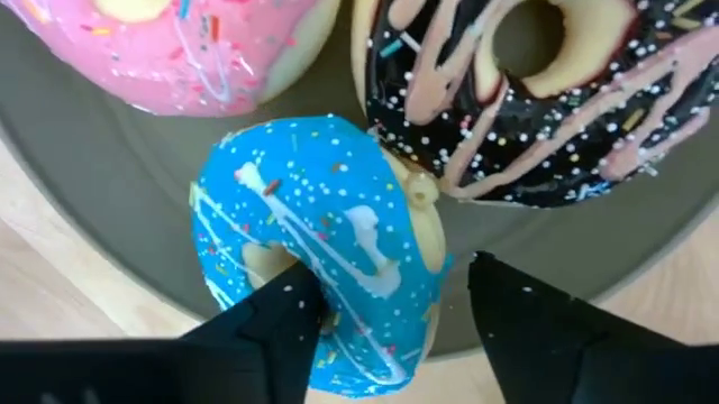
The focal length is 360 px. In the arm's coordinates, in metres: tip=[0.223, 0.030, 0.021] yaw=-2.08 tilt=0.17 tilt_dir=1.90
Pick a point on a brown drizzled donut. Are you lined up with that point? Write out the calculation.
Brown drizzled donut: pixel (528, 101)
Going straight down, the gripper lands at: (396, 264)
Offset right in the image ≈ 0.029 m
Offset up in the image ≈ 0.049 m
Image right, in the arm's axes = (cos(yaw), sin(yaw)) = (cos(-2.08), sin(-2.08)) = (-0.487, -0.873)
Image up, in the arm's axes = (-sin(yaw), cos(yaw)) = (0.873, -0.487)
Move = offset right × image right + offset up × image up = 0.029 × (-0.487, -0.873) + 0.049 × (0.873, -0.487) = (0.029, -0.049) m
New position = tip + move = (0.223, 0.030) + (0.029, -0.049) = (0.252, -0.019) m
Length of the move = √(0.029² + (-0.049)²) = 0.057 m
Lined up (within 0.02 m)? 0.057 ≥ 0.02, so no
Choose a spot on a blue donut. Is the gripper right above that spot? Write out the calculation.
Blue donut: pixel (316, 242)
Going straight down, the gripper lands at: (396, 264)
Offset right in the image ≈ -0.020 m
Offset up in the image ≈ 0.017 m
Image right, in the arm's axes = (cos(yaw), sin(yaw)) = (cos(-2.08), sin(-2.08)) = (-0.487, -0.873)
Image up, in the arm's axes = (-sin(yaw), cos(yaw)) = (0.873, -0.487)
Move = offset right × image right + offset up × image up = -0.020 × (-0.487, -0.873) + 0.017 × (0.873, -0.487) = (0.025, 0.009) m
New position = tip + move = (0.223, 0.030) + (0.025, 0.009) = (0.248, 0.039) m
Length of the move = √(0.025² + 0.009²) = 0.027 m
Lined up (within 0.02 m)? 0.027 ≥ 0.02, so no
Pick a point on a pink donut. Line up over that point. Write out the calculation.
Pink donut: pixel (180, 45)
Going straight down, the gripper lands at: (396, 264)
Offset right in the image ≈ -0.050 m
Offset up in the image ≈ 0.061 m
Image right, in the arm's axes = (cos(yaw), sin(yaw)) = (cos(-2.08), sin(-2.08)) = (-0.487, -0.873)
Image up, in the arm's axes = (-sin(yaw), cos(yaw)) = (0.873, -0.487)
Move = offset right × image right + offset up × image up = -0.050 × (-0.487, -0.873) + 0.061 × (0.873, -0.487) = (0.078, 0.014) m
New position = tip + move = (0.223, 0.030) + (0.078, 0.014) = (0.301, 0.044) m
Length of the move = √(0.078² + 0.014²) = 0.079 m
Lined up before the move (within 0.02 m)? 0.079 ≥ 0.02, so no
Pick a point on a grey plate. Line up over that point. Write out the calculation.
Grey plate: pixel (100, 225)
Going straight down, the gripper lands at: (396, 264)
Offset right in the image ≈ -0.100 m
Offset up in the image ≈ 0.003 m
Image right, in the arm's axes = (cos(yaw), sin(yaw)) = (cos(-2.08), sin(-2.08)) = (-0.487, -0.873)
Image up, in the arm's axes = (-sin(yaw), cos(yaw)) = (0.873, -0.487)
Move = offset right × image right + offset up × image up = -0.100 × (-0.487, -0.873) + 0.003 × (0.873, -0.487) = (0.051, 0.086) m
New position = tip + move = (0.223, 0.030) + (0.051, 0.086) = (0.274, 0.116) m
Length of the move = √(0.051² + 0.086²) = 0.100 m
Lined up before the move (within 0.02 m)? 0.100 ≥ 0.02, so no
